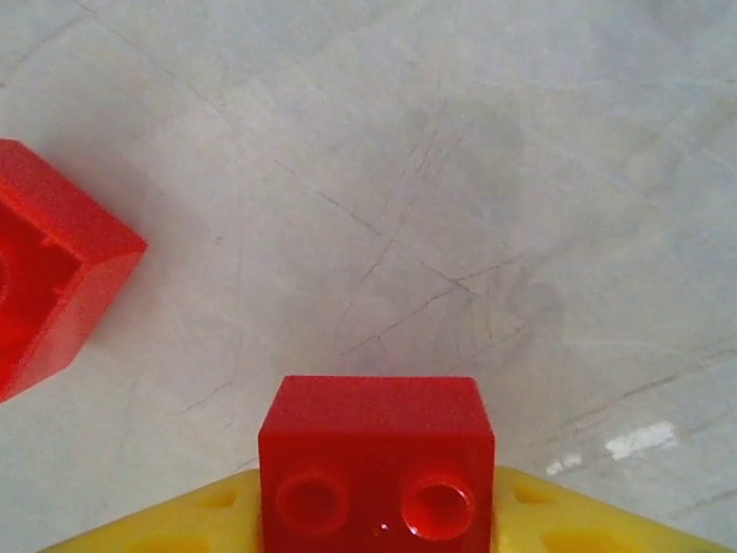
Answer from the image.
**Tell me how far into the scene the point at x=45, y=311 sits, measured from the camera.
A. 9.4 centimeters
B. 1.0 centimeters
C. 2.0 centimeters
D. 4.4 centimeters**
A

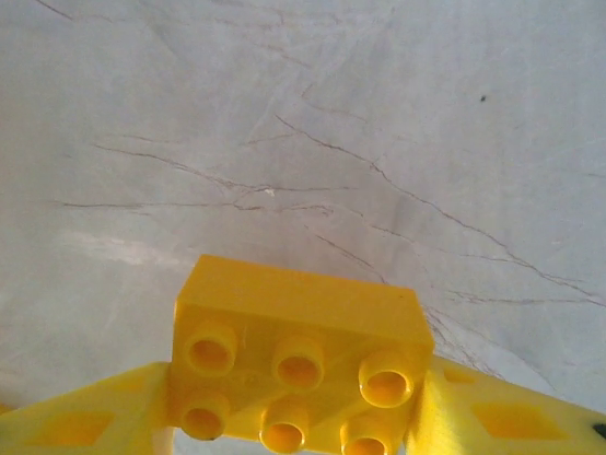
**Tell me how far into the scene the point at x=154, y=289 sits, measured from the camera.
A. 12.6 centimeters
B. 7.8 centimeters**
A

